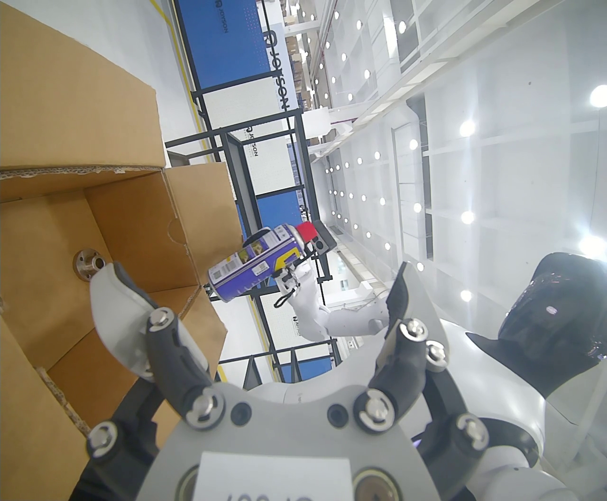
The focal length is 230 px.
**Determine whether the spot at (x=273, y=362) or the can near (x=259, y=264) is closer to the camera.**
can near (x=259, y=264)

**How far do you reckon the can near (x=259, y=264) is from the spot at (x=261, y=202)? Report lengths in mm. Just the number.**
2883

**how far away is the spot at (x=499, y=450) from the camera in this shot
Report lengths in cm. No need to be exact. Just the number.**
28

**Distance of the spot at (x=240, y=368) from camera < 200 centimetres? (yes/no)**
No

